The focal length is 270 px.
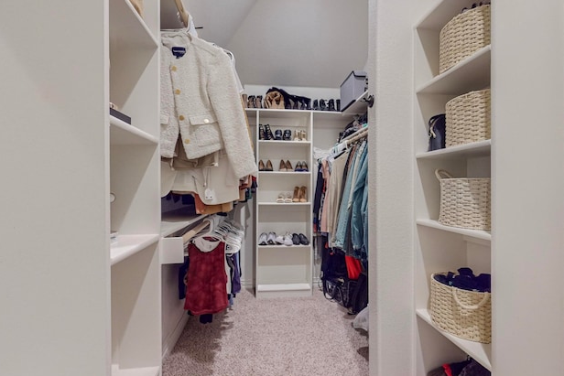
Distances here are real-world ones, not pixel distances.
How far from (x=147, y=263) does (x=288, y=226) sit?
200 centimetres

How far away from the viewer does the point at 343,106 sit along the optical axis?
8.09 ft

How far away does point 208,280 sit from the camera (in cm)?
151

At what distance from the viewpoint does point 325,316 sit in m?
2.21

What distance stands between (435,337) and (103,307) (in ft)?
4.22

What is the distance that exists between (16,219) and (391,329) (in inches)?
53.0

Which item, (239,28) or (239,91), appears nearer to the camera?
(239,91)

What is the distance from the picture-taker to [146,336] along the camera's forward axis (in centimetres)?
100

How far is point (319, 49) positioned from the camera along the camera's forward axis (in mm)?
2594

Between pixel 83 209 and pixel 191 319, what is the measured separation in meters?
1.81

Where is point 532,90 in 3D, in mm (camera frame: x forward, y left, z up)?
(693, -649, 254)

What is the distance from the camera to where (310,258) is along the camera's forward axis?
2.66 meters

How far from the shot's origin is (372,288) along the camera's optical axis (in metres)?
1.25

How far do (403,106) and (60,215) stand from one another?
1.27 meters

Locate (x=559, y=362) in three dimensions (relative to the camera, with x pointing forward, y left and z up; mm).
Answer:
(621, -646, -406)

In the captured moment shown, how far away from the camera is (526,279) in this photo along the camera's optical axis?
70cm

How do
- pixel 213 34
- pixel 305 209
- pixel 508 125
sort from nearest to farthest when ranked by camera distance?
pixel 508 125, pixel 213 34, pixel 305 209

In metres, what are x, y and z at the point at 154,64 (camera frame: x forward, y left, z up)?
(1.02, 0.48, 0.46)

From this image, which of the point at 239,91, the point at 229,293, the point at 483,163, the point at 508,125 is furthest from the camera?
the point at 229,293

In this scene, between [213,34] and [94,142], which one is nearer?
[94,142]

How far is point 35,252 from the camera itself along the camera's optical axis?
627 millimetres

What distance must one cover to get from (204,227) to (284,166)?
49.2 inches

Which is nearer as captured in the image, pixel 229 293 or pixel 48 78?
pixel 48 78
